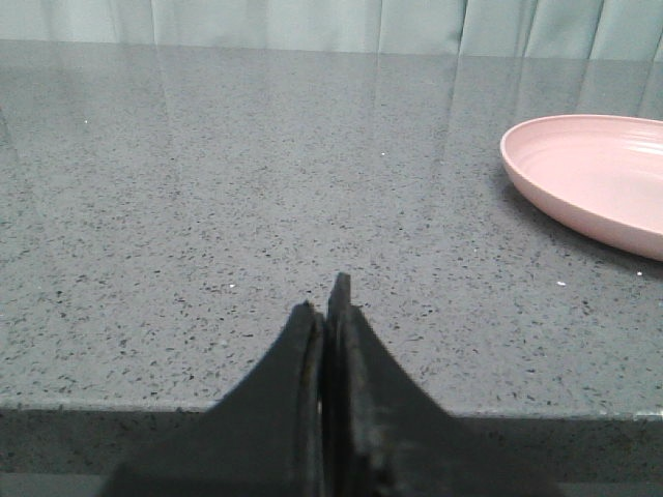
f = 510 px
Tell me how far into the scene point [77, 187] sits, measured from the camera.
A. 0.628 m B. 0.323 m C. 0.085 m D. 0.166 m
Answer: B. 0.323 m
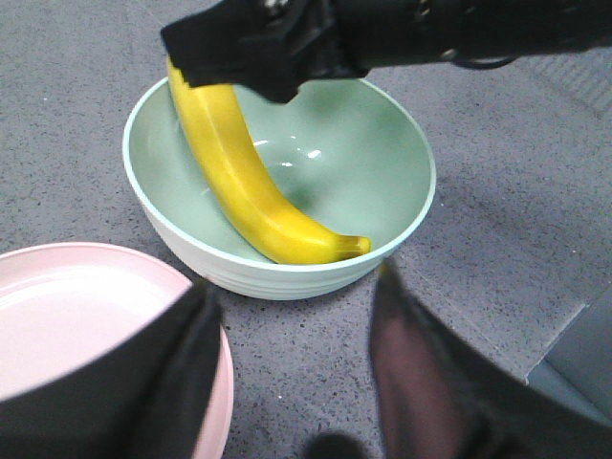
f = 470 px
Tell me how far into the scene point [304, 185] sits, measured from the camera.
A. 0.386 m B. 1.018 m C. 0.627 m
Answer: A. 0.386 m
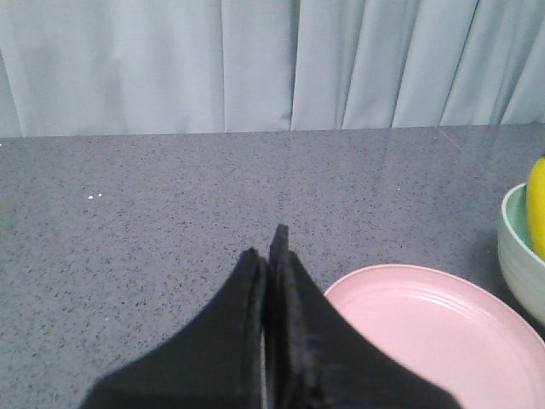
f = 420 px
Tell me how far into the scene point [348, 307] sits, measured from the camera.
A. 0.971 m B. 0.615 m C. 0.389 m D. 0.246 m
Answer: C. 0.389 m
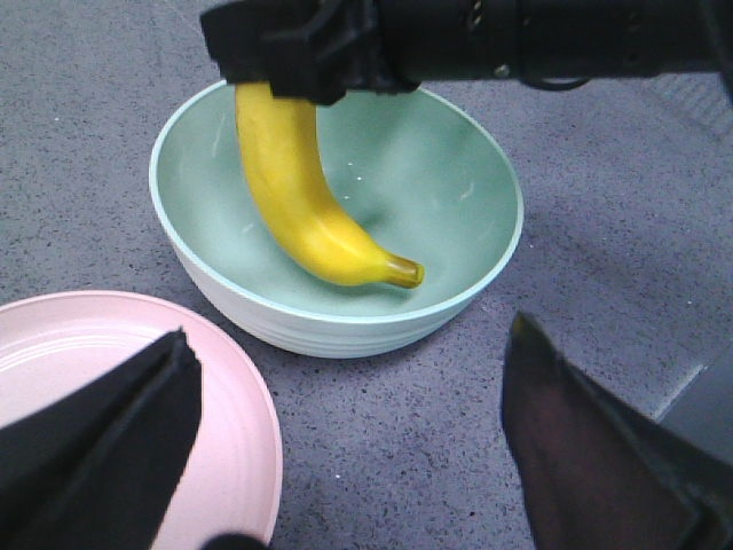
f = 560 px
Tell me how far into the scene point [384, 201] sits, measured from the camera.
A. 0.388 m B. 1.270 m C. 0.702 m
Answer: A. 0.388 m
